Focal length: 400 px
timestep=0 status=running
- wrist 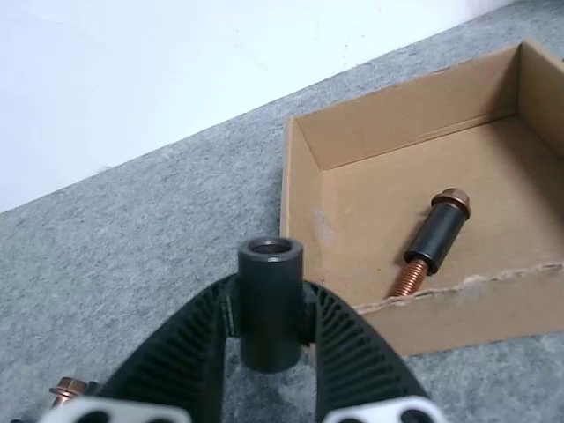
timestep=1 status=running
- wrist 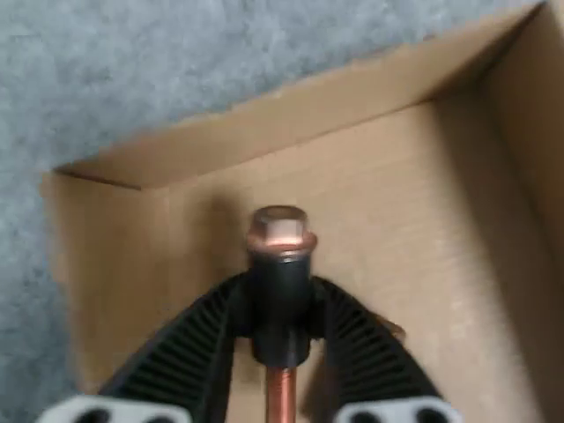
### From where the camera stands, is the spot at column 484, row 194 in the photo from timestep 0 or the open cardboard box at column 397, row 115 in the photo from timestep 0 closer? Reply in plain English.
The spot at column 484, row 194 in the photo from timestep 0.

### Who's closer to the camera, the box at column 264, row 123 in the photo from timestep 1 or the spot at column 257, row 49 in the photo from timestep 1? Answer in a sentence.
It looks like the box at column 264, row 123 in the photo from timestep 1 is nearer.

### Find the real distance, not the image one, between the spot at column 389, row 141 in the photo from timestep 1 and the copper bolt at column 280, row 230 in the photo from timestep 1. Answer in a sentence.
They're about 7.2 cm apart.

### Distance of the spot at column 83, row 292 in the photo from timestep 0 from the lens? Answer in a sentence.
It's roughly 29.2 cm from the lens.

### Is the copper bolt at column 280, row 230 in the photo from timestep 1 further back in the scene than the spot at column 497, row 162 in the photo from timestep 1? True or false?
False

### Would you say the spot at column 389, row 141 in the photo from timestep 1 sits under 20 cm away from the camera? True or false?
True

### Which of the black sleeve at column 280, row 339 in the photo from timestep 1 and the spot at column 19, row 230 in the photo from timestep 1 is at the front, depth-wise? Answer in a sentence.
The black sleeve at column 280, row 339 in the photo from timestep 1 is nearer.

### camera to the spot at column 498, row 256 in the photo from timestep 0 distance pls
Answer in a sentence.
The depth is 19.0 cm.

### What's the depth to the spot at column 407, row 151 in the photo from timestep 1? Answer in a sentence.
That's 15.6 cm.

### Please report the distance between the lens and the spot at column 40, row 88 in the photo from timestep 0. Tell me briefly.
About 37.6 cm from the camera.

